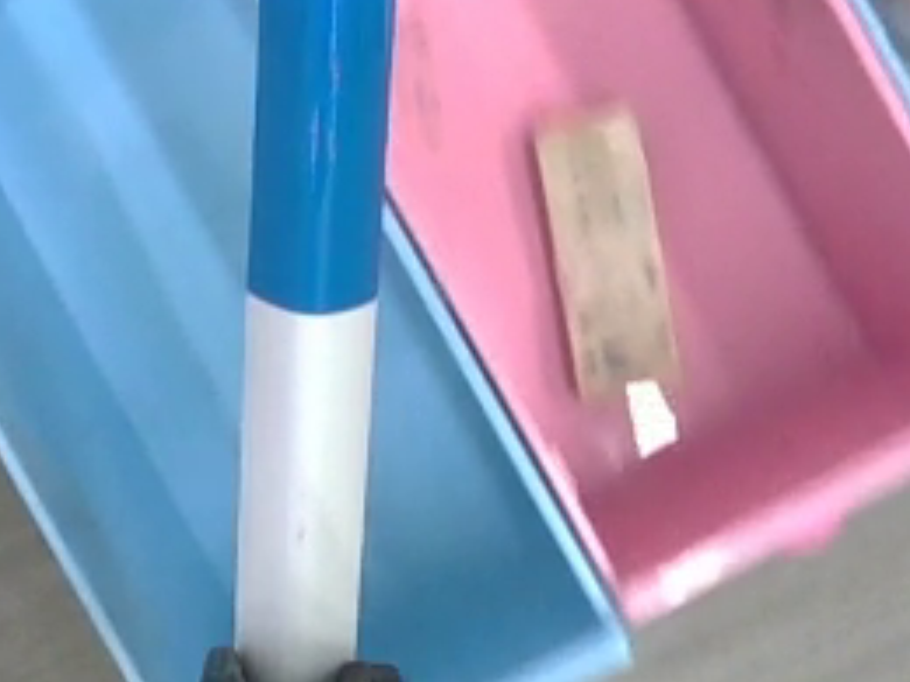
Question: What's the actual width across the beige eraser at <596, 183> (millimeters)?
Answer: Approximately 21 millimeters

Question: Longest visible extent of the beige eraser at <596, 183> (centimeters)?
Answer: Approximately 5.2 centimeters

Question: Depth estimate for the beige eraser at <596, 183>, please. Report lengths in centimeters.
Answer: Approximately 26.4 centimeters

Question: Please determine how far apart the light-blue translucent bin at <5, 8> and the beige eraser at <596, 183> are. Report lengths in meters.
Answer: Approximately 0.126 meters

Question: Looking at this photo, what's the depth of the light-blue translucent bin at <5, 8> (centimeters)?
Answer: Approximately 28.2 centimeters

